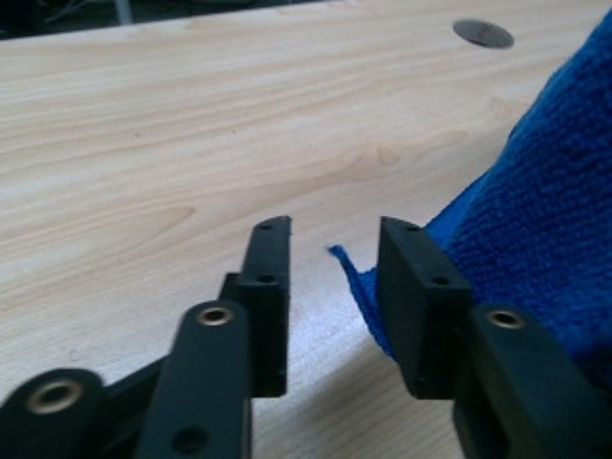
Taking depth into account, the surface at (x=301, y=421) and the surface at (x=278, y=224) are 7.0cm apart.
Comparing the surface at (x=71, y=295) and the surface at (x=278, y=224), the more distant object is the surface at (x=71, y=295).
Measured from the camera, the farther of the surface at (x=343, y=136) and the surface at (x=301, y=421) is the surface at (x=343, y=136).
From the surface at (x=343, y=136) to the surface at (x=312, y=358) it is 12.8cm.
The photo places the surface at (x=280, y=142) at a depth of 21.9cm.
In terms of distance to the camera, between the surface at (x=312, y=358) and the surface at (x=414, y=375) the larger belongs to the surface at (x=312, y=358).
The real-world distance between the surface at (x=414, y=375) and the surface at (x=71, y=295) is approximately 12.7cm.
